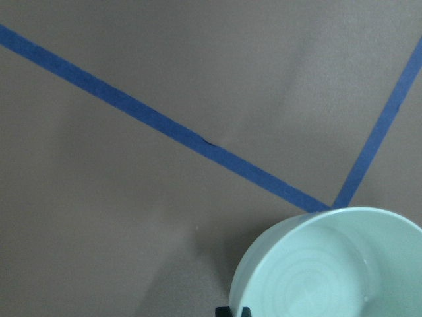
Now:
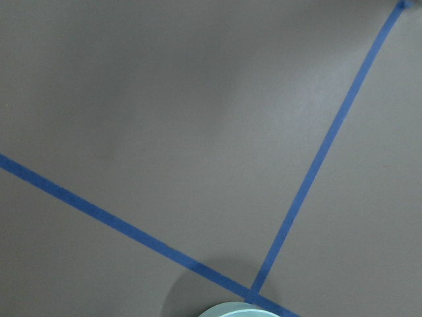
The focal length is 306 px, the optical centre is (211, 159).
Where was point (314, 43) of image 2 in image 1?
out of view
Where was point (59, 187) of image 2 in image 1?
[36, 48]
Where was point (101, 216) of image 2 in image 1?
[102, 94]
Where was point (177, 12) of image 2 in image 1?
out of view
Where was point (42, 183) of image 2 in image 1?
[10, 41]
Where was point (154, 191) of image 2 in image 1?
[182, 57]
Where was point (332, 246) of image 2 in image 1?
out of view
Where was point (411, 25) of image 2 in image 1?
out of view
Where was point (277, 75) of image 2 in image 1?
out of view
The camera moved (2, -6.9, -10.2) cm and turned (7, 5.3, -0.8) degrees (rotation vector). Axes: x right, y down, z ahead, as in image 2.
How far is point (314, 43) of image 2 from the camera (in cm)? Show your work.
Match in image 1: out of view, so can't triangulate
Depth ≈ 32.5 cm
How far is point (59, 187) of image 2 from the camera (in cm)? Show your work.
Match in image 1: (36, 48)
Lens distortion: small
Without the rotation = (36, 48) rotated by (-7, -5.3, 0.8) degrees = (5, 81)
Disparity in y = 81 − 187 = -106 px
Pixels from centre = 81 − 159 = -78 px
Depth = (focal length × move down − pixels from centre × move ahead) ÷ disparity = (306 × (-6.9) − (-78) × (-10.2)) ÷ (-106) = (-2111.4 − 795.6) ÷ (-106) = -2907 ÷ (-106) = 27.4 cm
